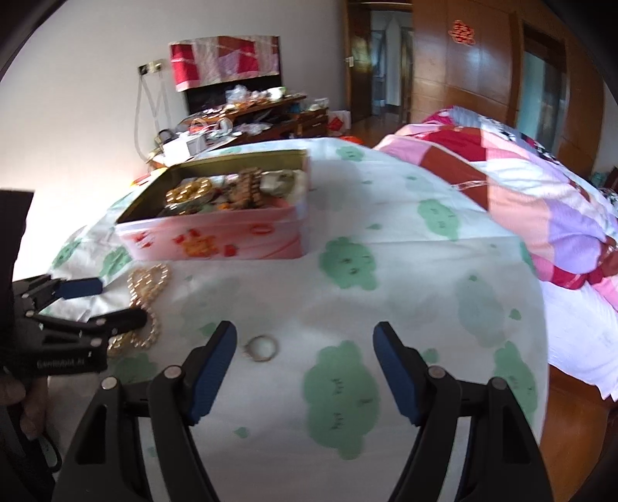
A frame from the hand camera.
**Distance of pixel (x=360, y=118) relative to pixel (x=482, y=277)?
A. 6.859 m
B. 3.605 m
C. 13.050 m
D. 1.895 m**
B

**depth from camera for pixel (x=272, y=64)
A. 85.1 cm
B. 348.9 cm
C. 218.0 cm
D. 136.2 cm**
D

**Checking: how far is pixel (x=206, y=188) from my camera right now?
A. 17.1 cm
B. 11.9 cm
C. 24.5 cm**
C

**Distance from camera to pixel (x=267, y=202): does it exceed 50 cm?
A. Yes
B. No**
B

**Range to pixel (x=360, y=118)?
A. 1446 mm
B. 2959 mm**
B

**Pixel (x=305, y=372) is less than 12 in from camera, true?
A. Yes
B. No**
A

